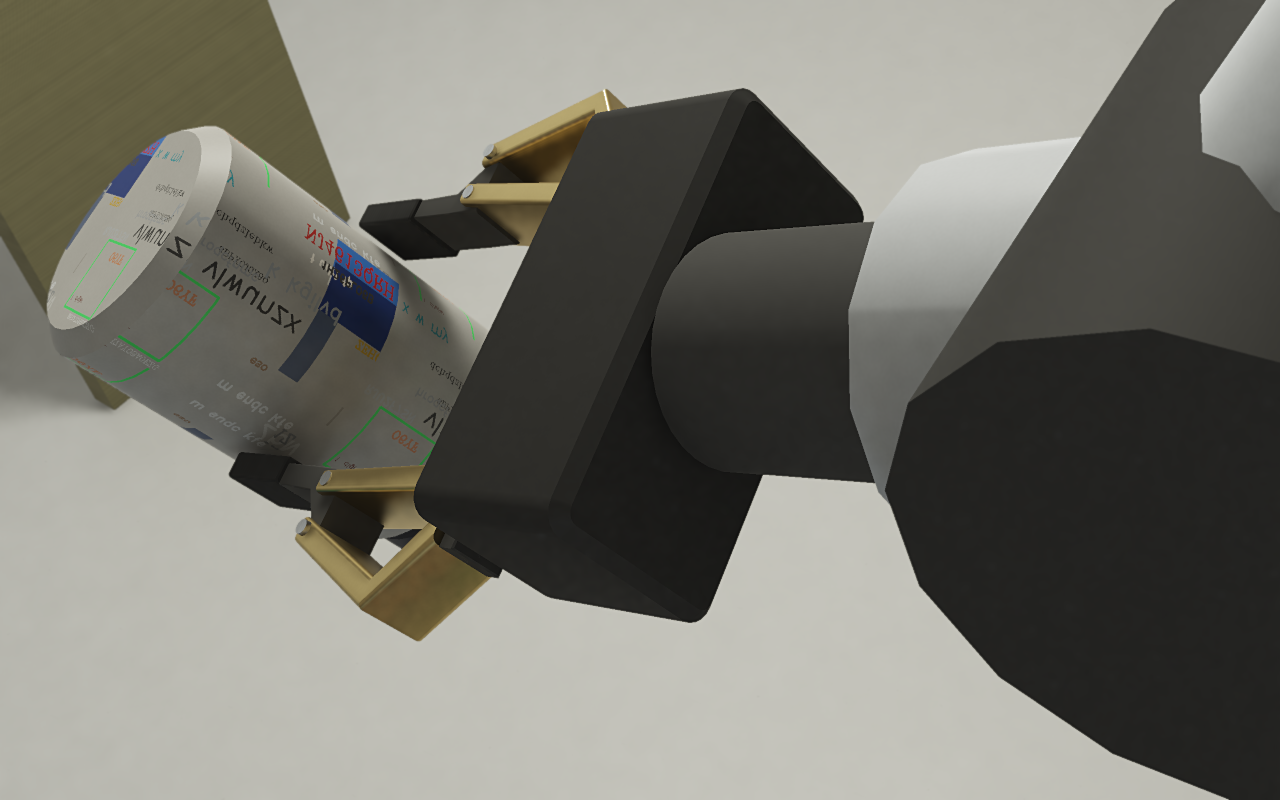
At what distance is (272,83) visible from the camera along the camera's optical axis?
2.468 meters

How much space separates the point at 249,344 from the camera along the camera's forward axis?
46.2 cm

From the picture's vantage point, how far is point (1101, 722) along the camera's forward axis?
0.279 meters

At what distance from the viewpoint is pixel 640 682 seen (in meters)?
1.936

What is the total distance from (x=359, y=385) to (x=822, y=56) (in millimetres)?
2434

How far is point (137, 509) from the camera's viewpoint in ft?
7.536

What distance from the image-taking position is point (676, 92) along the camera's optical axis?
2.806m

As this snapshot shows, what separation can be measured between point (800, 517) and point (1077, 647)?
181.7 cm

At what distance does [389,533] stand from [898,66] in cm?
236.7

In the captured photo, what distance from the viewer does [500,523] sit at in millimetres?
358

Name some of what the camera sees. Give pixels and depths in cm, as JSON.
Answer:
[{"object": "jar", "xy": [257, 314], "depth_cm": 46.0}]

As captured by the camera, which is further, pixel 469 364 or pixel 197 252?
pixel 469 364

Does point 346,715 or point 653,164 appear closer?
point 653,164

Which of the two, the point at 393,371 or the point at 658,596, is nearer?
the point at 658,596

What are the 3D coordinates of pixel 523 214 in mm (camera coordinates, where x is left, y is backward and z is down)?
(33, -458, -53)

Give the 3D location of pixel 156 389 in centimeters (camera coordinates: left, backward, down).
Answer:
(14.2, -46.7, -0.3)

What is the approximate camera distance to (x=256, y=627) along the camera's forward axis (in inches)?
82.75

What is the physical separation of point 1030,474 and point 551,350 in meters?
0.154
